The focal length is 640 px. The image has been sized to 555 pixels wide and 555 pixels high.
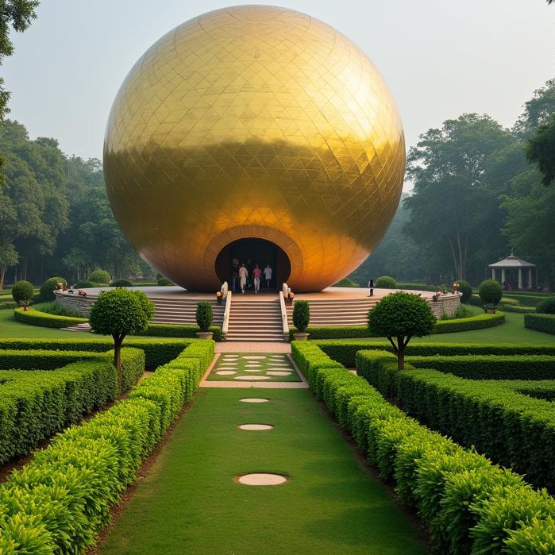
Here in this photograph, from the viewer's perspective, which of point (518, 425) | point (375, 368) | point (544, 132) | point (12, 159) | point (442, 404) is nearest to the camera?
point (518, 425)

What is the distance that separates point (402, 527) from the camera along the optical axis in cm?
668

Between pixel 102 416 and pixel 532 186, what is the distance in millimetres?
54309

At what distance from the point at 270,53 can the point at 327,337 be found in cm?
1272

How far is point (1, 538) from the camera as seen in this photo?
414 centimetres

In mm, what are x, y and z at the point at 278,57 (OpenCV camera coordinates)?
(35, -9602, 27256)

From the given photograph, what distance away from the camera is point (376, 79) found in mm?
30068

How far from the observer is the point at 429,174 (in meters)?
74.2

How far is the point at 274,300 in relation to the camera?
95.2ft

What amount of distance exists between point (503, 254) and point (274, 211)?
47001mm

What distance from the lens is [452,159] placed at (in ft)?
242

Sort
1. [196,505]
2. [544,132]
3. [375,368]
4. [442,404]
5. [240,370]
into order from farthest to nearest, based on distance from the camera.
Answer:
[544,132] > [240,370] > [375,368] > [442,404] > [196,505]

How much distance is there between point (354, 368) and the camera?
19.1m

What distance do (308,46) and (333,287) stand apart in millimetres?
19862

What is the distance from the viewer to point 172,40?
1144 inches

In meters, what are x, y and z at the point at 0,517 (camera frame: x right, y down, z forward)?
(-2.00, 1.72, 4.62)

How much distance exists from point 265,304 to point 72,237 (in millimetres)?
51283

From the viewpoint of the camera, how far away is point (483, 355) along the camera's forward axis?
684 inches

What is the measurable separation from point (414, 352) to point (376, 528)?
428 inches

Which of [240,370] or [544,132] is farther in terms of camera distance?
[544,132]

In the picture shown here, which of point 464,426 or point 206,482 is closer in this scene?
point 206,482

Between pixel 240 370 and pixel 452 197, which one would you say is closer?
pixel 240 370

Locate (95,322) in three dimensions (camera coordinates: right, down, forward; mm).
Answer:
(-3973, 979, 13842)
